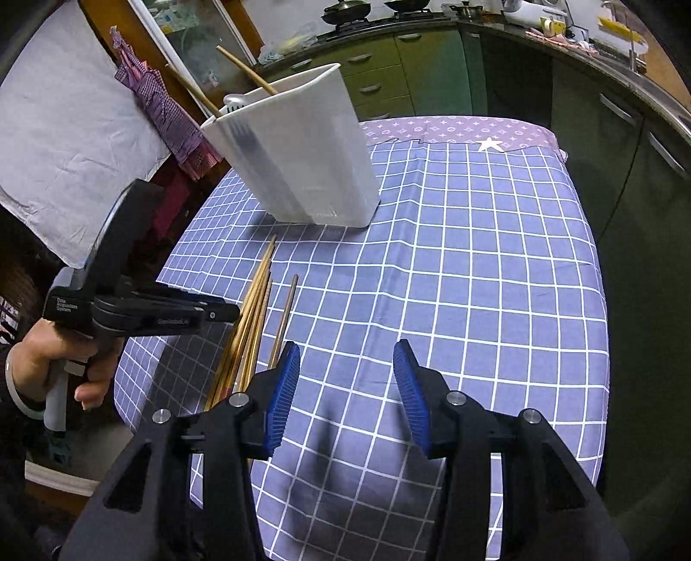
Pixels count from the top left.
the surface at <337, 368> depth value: 20.4 centimetres
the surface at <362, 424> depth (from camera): 17.5 centimetres
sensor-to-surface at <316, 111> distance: 16.0 centimetres
